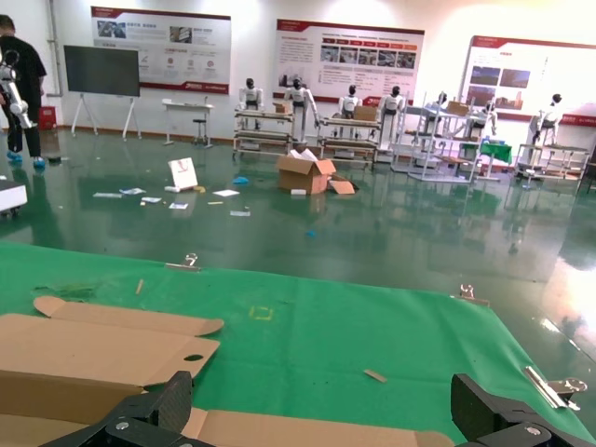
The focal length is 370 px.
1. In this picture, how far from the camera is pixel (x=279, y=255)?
2.71 m.
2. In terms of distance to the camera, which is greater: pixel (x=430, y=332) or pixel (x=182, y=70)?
Pixel (x=182, y=70).
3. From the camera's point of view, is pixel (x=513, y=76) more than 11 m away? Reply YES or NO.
NO.
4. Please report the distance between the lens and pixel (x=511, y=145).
5.23 m.
